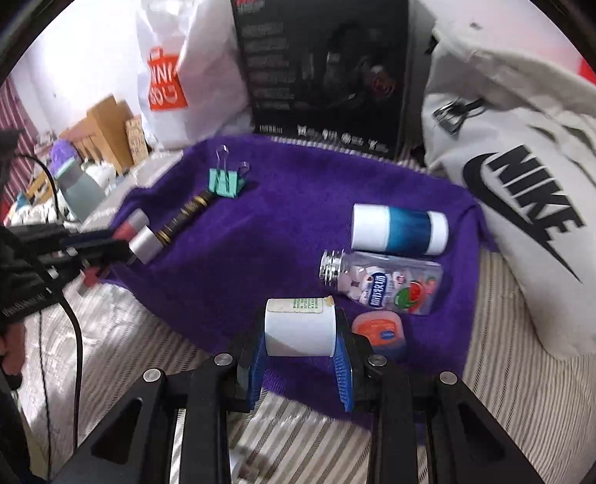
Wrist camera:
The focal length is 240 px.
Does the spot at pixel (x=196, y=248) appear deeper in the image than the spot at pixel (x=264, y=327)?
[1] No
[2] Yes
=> 2
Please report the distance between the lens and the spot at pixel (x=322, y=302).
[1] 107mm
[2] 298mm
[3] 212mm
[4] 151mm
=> 1
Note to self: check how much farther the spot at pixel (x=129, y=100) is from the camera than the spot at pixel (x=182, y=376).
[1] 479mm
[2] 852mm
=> 1
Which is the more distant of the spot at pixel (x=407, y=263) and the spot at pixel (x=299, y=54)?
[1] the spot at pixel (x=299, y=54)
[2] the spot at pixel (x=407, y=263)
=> 1
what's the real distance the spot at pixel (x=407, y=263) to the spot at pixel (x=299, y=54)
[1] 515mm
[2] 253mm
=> 2
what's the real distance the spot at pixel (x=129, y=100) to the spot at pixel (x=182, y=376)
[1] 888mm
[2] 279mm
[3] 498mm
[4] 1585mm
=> 1
